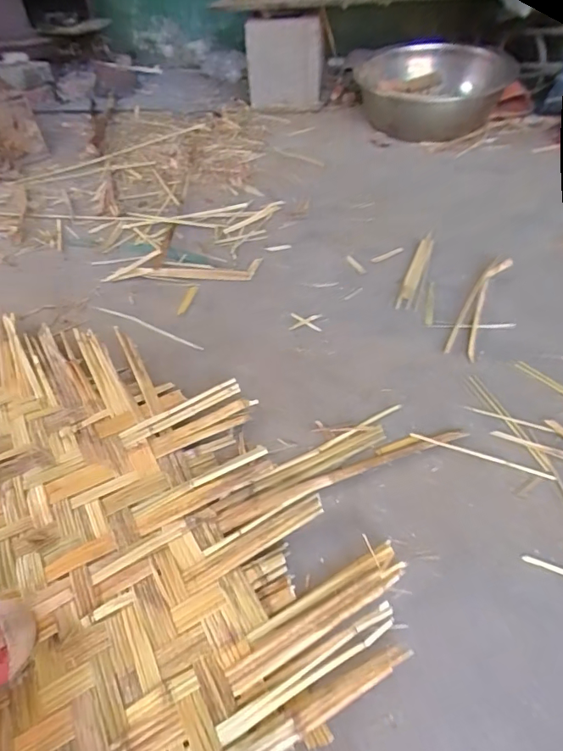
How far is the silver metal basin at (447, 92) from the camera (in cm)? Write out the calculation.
Edge pixels: (353, 78), (519, 71)
True span: about 38.5 cm
Span in pixels = sqrt((519 - 353)^2 + (78 - 71)^2) = 166 px
Focal length: about 480 px
Distance = focal length * true span / span in pixels = 480 * 38.5 / 166 = 111.3 cm
